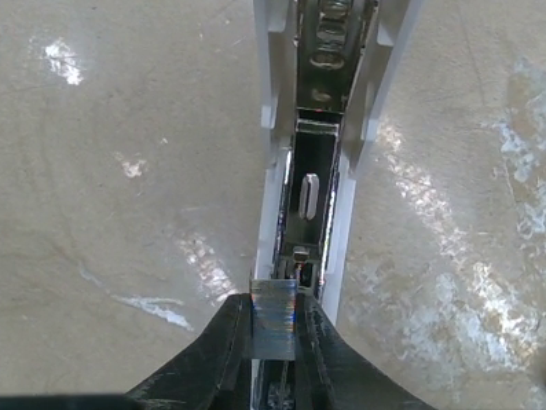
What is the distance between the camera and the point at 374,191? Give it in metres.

0.186 m

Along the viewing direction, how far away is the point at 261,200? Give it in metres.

0.188 m

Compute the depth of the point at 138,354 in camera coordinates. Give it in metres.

0.195 m

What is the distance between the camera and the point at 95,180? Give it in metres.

0.192 m

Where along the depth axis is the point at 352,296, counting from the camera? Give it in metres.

0.189 m

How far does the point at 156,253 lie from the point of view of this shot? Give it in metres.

0.192 m

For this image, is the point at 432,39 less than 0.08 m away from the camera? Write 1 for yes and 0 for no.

0

